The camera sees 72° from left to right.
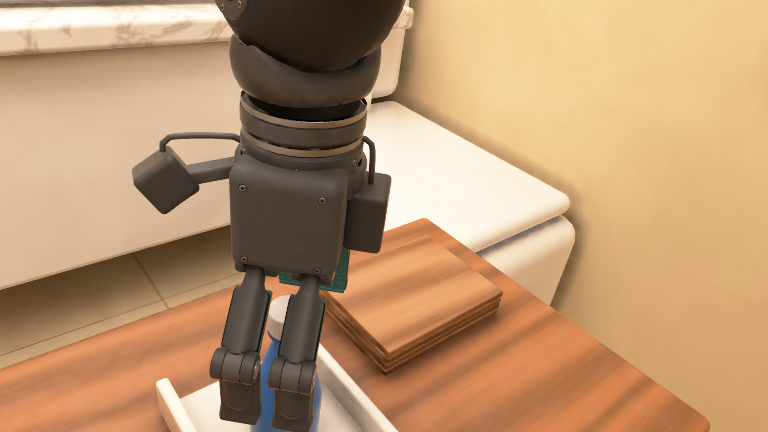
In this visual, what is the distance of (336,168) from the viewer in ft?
0.854

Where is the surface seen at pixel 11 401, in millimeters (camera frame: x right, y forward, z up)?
(-292, 418, -146)

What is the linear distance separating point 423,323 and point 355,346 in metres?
0.069

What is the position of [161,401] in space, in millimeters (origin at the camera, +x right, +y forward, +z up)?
(-171, 408, -142)

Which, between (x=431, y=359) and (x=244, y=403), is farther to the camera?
(x=431, y=359)

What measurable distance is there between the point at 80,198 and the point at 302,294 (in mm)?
1200

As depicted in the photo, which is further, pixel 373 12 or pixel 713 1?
pixel 713 1

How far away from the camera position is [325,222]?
0.842 feet

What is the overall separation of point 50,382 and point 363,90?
0.376 meters

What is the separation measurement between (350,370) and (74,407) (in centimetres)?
22.4

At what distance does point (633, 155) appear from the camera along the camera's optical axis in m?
1.309

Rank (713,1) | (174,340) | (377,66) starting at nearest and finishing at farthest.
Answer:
(377,66), (174,340), (713,1)

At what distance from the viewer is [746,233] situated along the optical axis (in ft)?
3.806

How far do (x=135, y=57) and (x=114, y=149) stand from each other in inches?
8.83

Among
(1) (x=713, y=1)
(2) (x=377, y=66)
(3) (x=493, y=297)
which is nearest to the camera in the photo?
(2) (x=377, y=66)

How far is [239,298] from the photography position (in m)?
0.278

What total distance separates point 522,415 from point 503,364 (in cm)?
5.8

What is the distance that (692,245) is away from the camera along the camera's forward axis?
4.118 feet

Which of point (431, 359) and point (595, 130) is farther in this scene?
point (595, 130)

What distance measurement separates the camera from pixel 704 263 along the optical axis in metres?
1.245

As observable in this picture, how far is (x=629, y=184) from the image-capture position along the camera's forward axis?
1.336m

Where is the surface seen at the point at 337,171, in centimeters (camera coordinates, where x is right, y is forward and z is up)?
(-2.3, 25.9, 2.2)

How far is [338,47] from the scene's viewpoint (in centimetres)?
22.2
